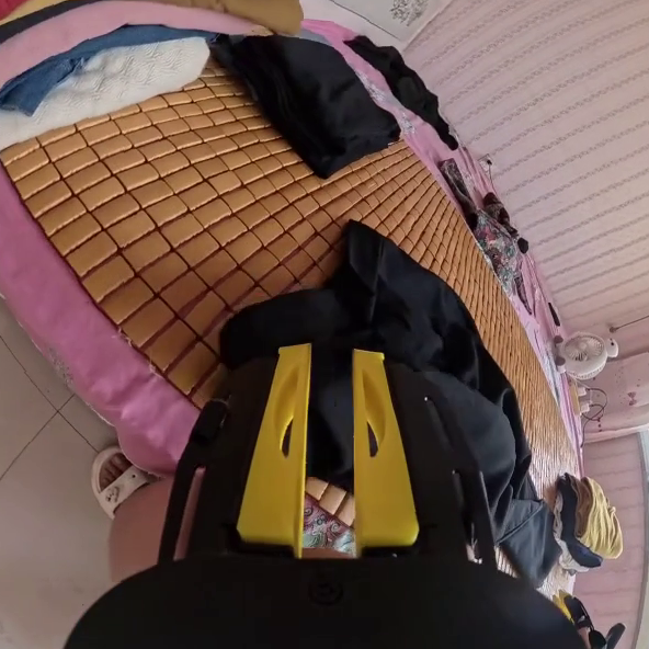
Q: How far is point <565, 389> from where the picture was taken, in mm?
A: approx. 1172 millimetres
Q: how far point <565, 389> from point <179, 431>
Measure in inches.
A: approx. 63.0 inches
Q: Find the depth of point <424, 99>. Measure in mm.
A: approx. 1050 millimetres
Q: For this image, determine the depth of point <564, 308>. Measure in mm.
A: approx. 1800 millimetres
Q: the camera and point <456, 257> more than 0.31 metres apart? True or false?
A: true
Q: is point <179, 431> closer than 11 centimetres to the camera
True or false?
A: false
